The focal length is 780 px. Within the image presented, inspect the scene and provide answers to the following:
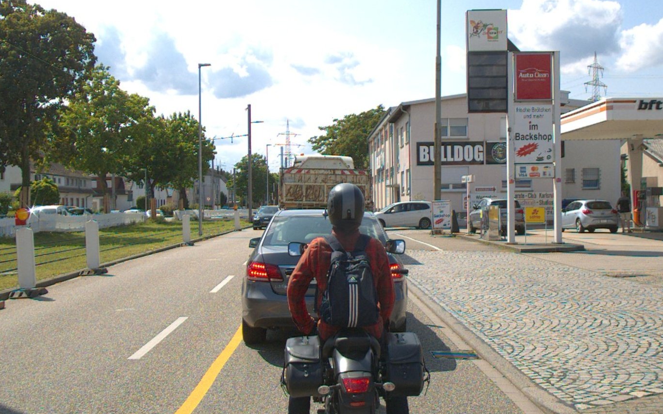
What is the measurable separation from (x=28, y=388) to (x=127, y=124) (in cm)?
5447

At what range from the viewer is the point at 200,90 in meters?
41.7

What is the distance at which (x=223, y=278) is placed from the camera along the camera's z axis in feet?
54.1

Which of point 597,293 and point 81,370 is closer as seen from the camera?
point 81,370

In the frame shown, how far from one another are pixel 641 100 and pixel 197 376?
2519 centimetres

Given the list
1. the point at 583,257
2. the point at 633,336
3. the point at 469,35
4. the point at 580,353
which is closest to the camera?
the point at 580,353

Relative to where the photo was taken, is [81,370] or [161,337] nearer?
[81,370]

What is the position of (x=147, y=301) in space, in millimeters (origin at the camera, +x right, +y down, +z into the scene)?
(-3021, 1471, 12945)

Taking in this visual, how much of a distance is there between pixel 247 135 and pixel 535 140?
4668cm

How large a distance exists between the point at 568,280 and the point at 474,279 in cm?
178

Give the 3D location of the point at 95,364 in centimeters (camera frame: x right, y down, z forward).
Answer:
(-232, 147, 772)

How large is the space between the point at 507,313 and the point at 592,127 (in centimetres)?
2299

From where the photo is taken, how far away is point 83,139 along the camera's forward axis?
55.8m

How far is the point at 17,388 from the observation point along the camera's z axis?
680 centimetres

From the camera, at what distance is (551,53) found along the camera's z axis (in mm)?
25633

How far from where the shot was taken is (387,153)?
67.1 m

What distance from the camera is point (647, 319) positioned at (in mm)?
9621

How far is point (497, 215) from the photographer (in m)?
31.7

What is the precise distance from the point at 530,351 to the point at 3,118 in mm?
36000

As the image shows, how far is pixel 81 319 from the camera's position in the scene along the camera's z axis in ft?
36.4

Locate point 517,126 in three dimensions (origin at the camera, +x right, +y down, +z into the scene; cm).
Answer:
(612, -251, 2565)

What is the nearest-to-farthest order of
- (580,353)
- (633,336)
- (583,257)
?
(580,353), (633,336), (583,257)

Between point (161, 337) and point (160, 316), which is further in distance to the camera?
point (160, 316)
